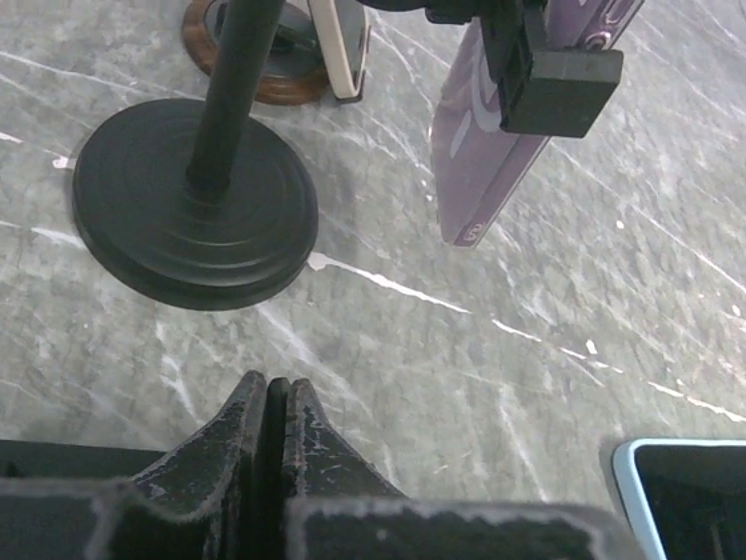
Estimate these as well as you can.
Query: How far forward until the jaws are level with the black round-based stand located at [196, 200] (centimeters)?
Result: 12.0 cm
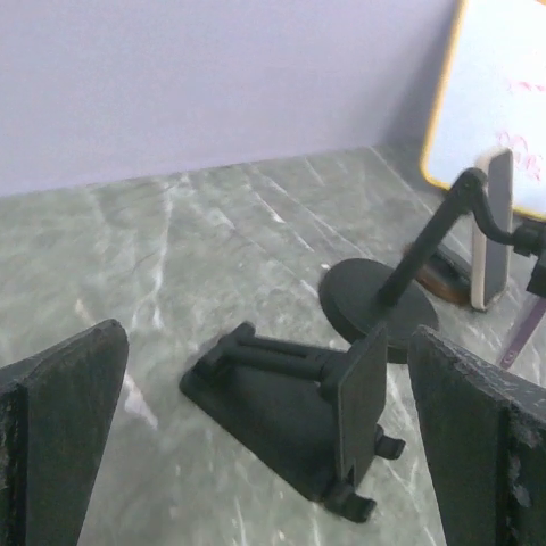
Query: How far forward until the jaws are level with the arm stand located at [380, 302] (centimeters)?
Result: 17.2 cm
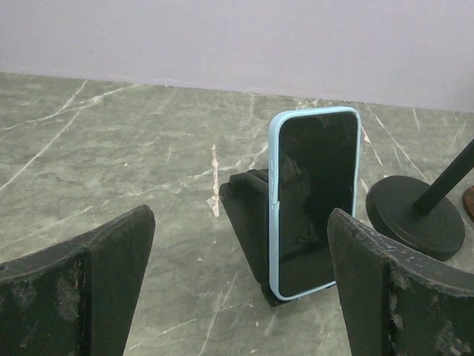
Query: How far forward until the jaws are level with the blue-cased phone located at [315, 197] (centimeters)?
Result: 6.3 cm
